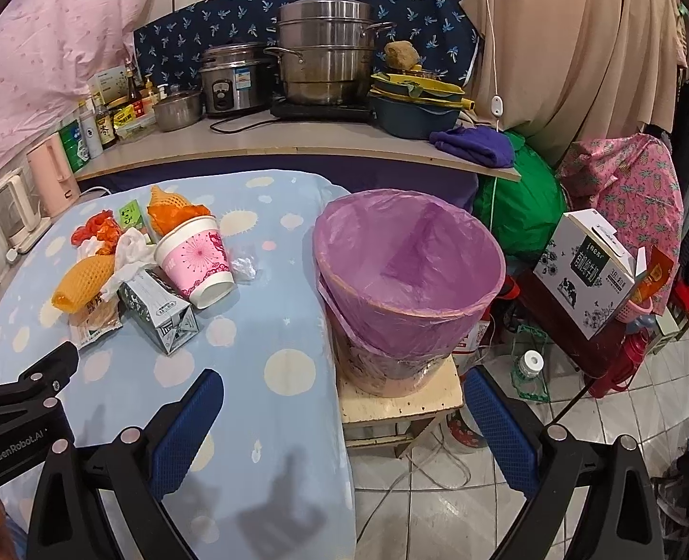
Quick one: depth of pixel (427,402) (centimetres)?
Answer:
Roughly 47 centimetres
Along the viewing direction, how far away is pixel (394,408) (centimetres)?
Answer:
Roughly 47 centimetres
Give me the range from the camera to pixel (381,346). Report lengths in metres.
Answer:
Roughly 0.34 metres
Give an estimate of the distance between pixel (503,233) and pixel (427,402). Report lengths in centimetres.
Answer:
Roughly 52 centimetres
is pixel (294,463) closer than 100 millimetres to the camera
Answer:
No
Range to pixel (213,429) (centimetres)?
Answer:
Roughly 22 centimetres
